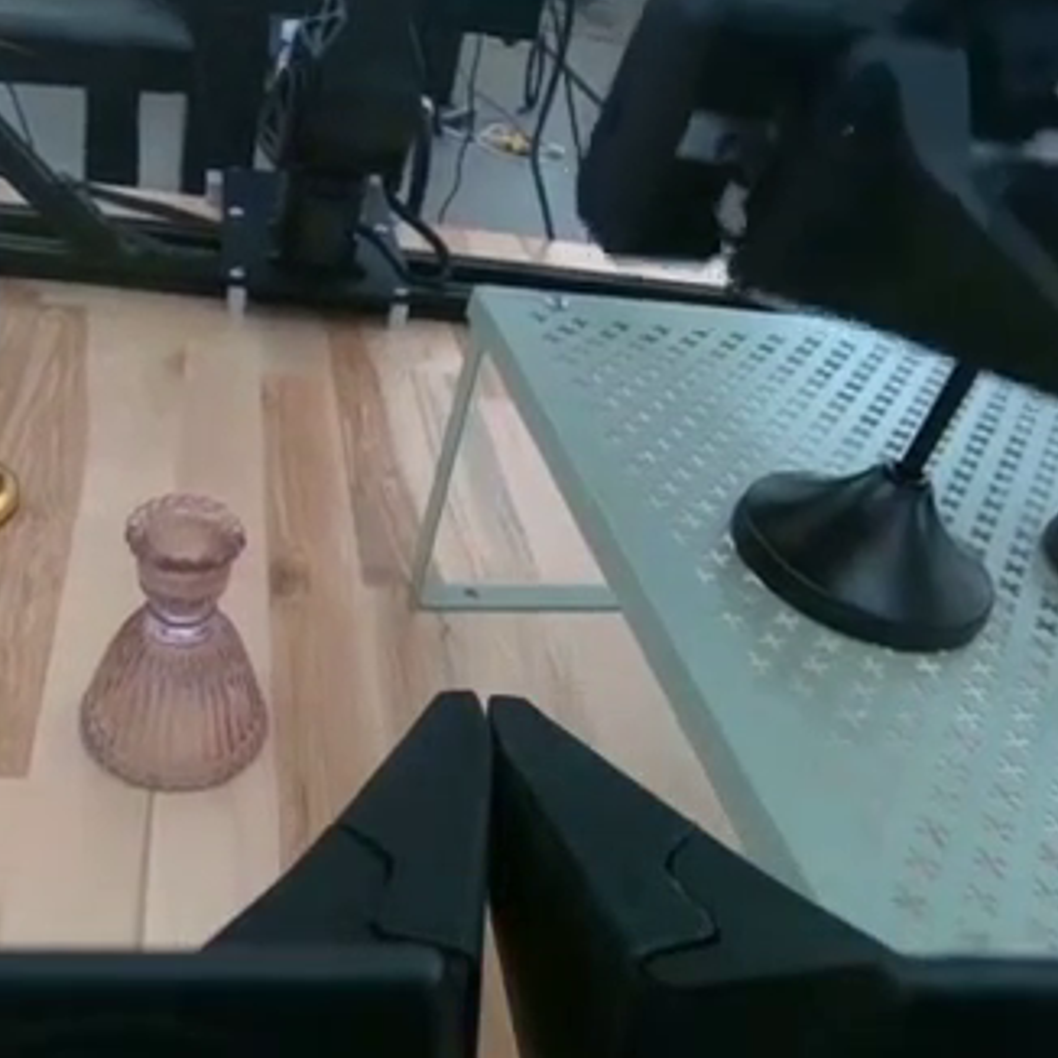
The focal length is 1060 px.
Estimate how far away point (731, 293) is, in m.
0.791
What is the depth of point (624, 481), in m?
0.296
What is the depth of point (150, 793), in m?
0.370
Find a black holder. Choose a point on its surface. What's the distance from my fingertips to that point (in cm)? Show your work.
Where the fingertips would meet: at (485, 735), depth: about 10.9 cm
Black holder: at (848, 546), depth: about 26.3 cm
Ahead = object depth - fingertip depth = 26.3 - 10.9 = 15.4 cm
Right of the fingertips: about 10.6 cm
Down from the fingertips: about -2.1 cm
Total distance = sqrt(ahead^2 + right^2 + down^2) = sqrt(15.4^2 + 10.6^2 + (-2.1)^2) = 18.8 cm
